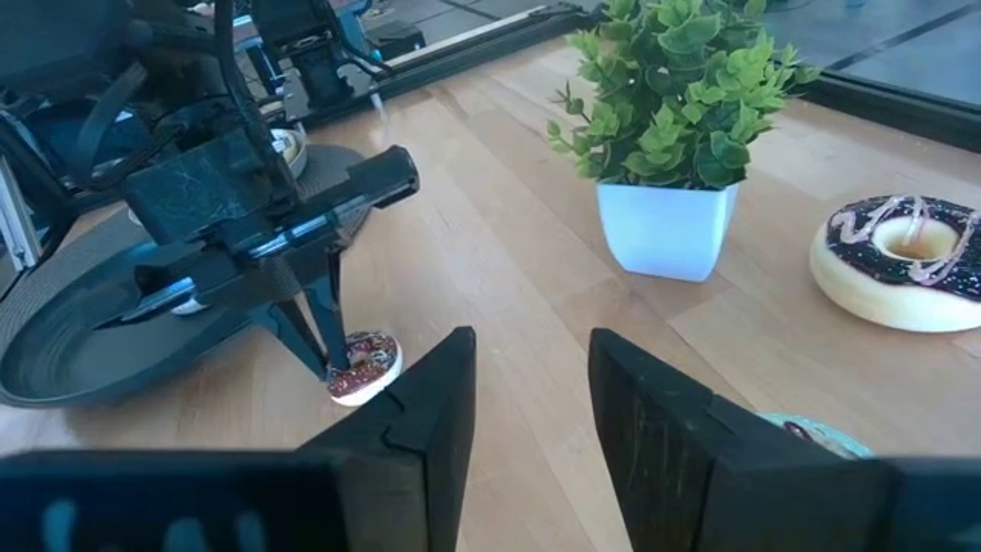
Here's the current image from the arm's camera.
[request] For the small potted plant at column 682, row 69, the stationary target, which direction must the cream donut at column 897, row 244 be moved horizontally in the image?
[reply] left
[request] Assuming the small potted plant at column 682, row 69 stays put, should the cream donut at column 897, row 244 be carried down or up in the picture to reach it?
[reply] up
